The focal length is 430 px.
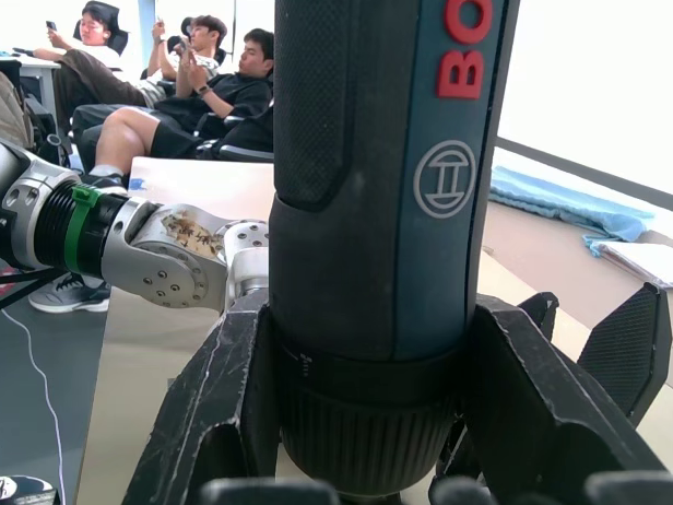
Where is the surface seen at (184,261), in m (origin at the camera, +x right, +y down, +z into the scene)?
(-0.090, 0.006, 0.253)

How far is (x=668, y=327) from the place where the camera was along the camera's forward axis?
126 millimetres

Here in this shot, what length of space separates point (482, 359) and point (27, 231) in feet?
0.862

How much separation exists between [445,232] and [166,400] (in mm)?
48

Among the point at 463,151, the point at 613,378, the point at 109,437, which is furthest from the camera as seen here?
the point at 109,437

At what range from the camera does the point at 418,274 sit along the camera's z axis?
66 millimetres

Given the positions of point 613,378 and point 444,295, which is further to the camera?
point 613,378

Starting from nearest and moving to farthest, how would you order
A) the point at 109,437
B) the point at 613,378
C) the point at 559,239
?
the point at 613,378 → the point at 109,437 → the point at 559,239

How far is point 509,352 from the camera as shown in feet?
0.218

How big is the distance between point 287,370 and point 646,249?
2.089 ft

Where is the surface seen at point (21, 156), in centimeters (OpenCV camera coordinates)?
(-19.4, -5.9, 26.2)

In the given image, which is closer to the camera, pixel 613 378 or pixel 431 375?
pixel 431 375

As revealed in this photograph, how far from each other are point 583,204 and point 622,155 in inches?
13.12

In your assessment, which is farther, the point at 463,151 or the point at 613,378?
the point at 613,378

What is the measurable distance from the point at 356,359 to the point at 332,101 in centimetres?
4.0

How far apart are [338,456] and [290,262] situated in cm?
3.8

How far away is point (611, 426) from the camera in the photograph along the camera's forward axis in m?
0.056

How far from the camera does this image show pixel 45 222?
0.803 feet

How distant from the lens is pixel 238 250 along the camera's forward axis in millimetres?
241

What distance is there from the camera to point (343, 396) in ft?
0.239

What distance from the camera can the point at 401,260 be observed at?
0.064m

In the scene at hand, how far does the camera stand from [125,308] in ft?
1.029

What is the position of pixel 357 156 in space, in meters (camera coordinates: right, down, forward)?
(0.003, -0.013, 0.061)
